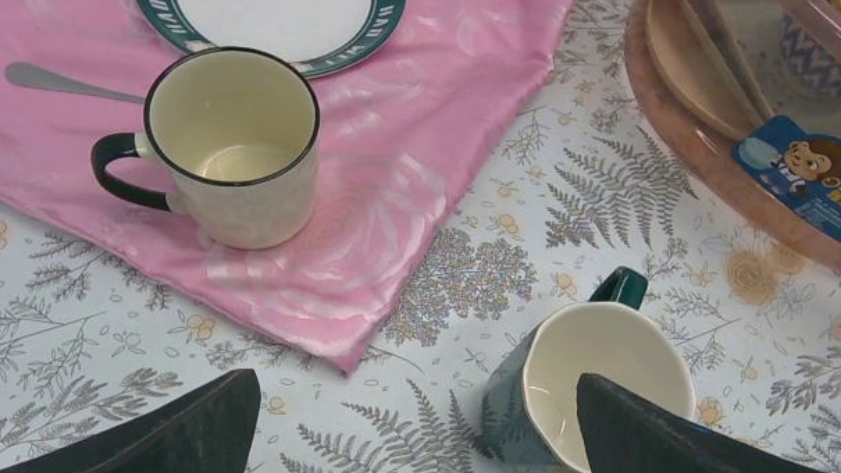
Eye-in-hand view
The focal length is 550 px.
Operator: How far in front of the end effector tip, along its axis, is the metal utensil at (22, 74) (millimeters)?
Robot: 278 millimetres.
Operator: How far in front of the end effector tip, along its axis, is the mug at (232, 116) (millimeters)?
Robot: 226 millimetres.
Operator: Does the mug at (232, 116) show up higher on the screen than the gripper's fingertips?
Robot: Yes.
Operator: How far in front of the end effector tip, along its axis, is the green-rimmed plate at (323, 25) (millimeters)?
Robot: 352 millimetres.
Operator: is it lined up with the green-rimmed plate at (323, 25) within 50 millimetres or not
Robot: No.
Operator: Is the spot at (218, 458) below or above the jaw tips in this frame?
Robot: Below.
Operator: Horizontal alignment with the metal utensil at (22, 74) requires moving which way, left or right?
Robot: Left.
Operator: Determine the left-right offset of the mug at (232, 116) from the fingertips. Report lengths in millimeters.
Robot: Left by 116 millimetres.
